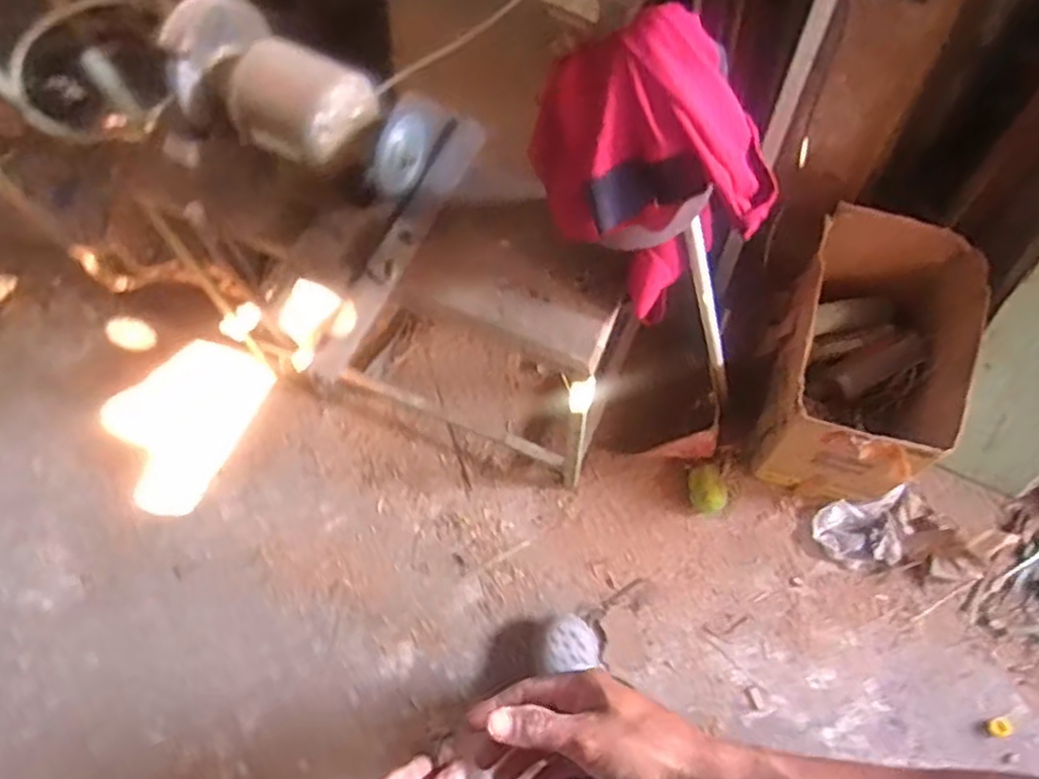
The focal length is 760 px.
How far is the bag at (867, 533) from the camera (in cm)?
149.5
